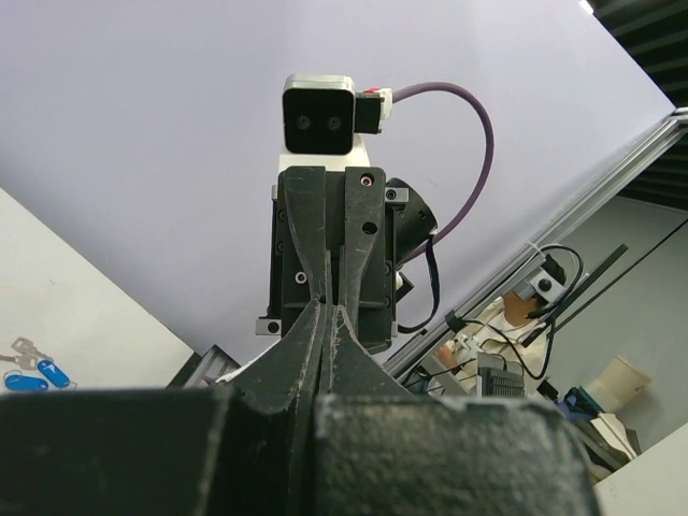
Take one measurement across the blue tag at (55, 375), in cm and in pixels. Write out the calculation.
Actual span ≈ 4.8 cm
Opposite edges: (41, 361), (66, 386)
Span in pixels = √((66 − 41)² + (386 − 361)²) = 35 px
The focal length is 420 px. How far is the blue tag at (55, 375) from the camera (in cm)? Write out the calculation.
Distance = focal length × actual span ÷ span in pixels = 420 × 4.8 ÷ 35 = 57.6 cm
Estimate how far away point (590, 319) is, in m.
3.37
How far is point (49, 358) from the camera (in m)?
0.58
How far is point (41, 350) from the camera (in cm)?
57.5
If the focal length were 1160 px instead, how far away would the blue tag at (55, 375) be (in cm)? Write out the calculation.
Distance = focal length × actual span ÷ span in pixels = 1160 × 4.8 ÷ 35 = 159.1 cm
